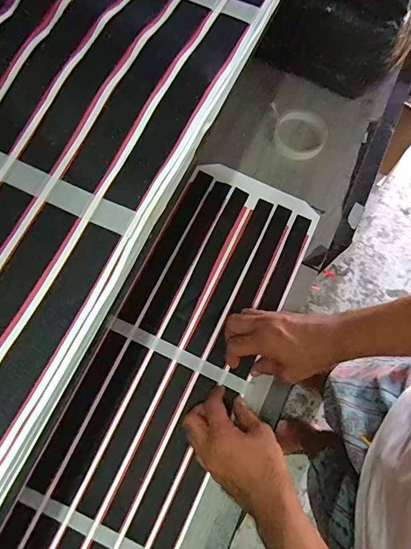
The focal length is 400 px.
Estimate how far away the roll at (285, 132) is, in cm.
65.3
